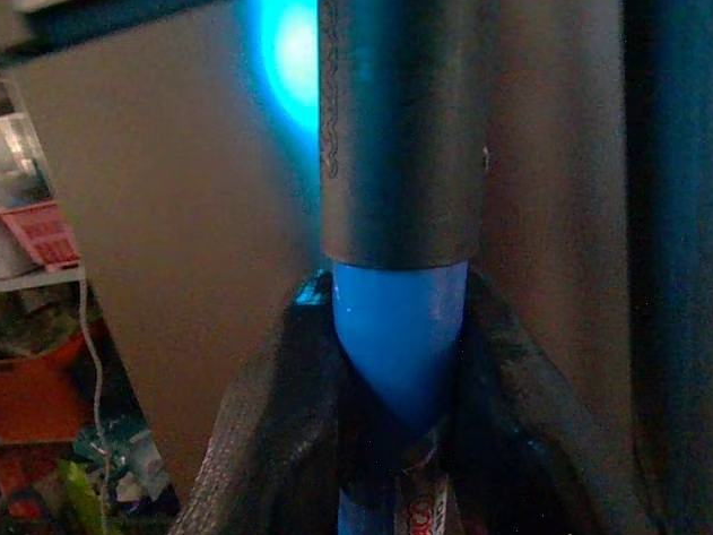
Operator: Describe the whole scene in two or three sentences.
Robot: Two dark gripper fingers point up from the bottom of the frame around a blue, tapered object with a dark grey cylinder on top of it. Behind it is a plain brownish panel with a bright cyan glow near the top. Shelves on the left hold a pink basket, an orange bin and assorted clutter, with a white cord hanging down.
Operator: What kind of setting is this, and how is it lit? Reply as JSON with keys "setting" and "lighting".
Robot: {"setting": "cluttered indoor storage area with shelves", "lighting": "dim, with a bright cyan glow"}
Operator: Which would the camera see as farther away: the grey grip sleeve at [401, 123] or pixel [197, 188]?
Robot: pixel [197, 188]
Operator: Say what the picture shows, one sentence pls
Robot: A close-up of a dark two-fingered gripper around a blue and dark grey cylindrical object, in a dim room with cluttered shelves at the left.
